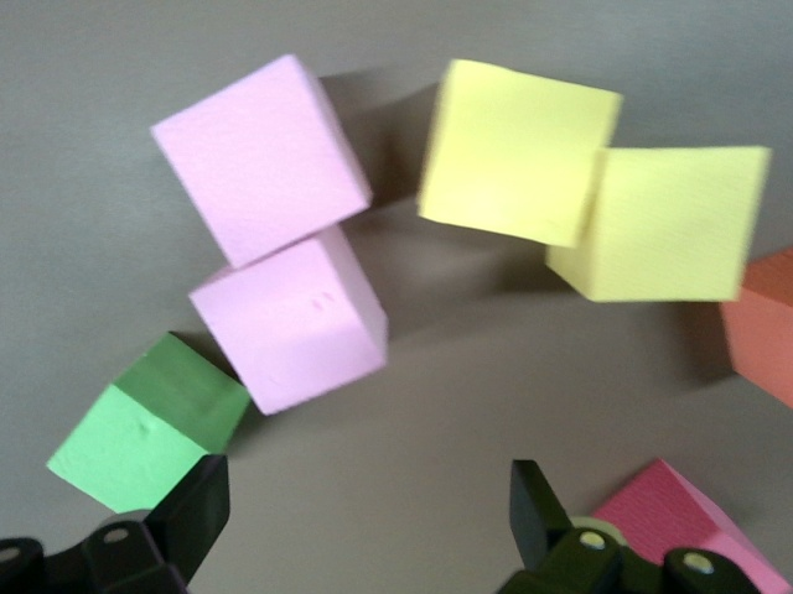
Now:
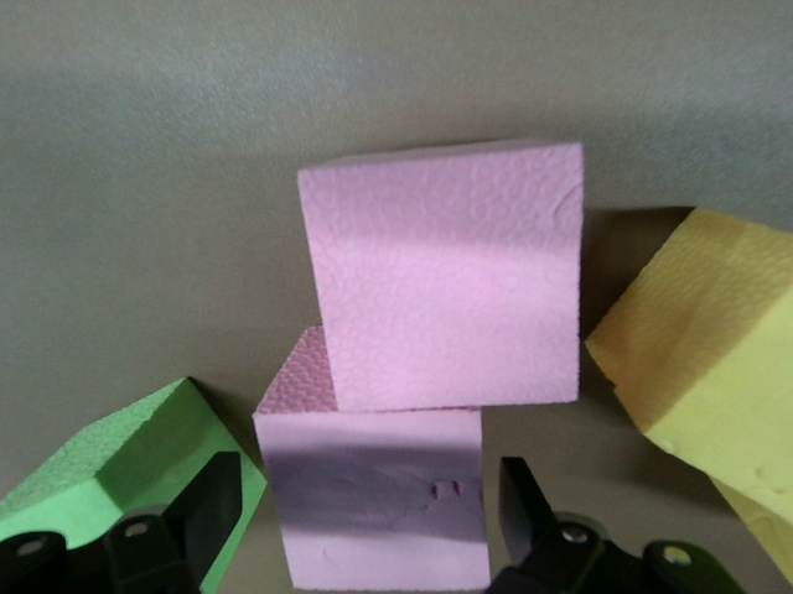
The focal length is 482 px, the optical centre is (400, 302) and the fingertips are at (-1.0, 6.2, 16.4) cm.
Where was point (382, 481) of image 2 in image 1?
[284, 311]
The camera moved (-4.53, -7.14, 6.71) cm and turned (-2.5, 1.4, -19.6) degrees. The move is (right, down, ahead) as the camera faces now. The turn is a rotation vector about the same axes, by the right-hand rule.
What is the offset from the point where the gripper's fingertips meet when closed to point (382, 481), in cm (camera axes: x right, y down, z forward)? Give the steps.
Same point in image 1: (284, 311)
Lens distortion: small
With the camera's turn undone = (284, 311) rotated by (2.5, -1.4, 19.6) degrees = (279, 249)
Shift in y = 249 − 481 = -232 px
Pixels from centre = 249 − 302 = -53 px
Depth = (focal length × move down − pixels from centre × move ahead) ÷ shift = (482 × (-7.14) − (-53) × 6.71) ÷ (-232) = (-3441.48 − (-355.63)) ÷ (-232) = -3085.85 ÷ (-232) = 13.3 cm
Right of the camera = (x − centre x) × depth ÷ focal length = (382 − 400) × 13.3 ÷ 482 = -0.5 cm
Down from the camera = (y − centre y) × depth ÷ focal length = (481 − 302) × 13.3 ÷ 482 = 4.9 cm
Offset = (right, down, depth) − fingertips = (-0.5, 4.9, 13.3) − (-1.0, 6.2, 16.4) = (0.5, -1.3, -3.1) cm
Between the fingers? maybe
